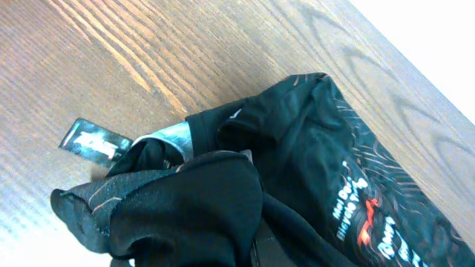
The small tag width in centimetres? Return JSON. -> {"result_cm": 3.0}
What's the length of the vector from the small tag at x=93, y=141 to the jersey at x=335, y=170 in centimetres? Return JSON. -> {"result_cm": 25.2}
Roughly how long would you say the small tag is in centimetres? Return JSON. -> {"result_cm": 4.9}
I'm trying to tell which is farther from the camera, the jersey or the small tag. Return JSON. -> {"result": "jersey"}
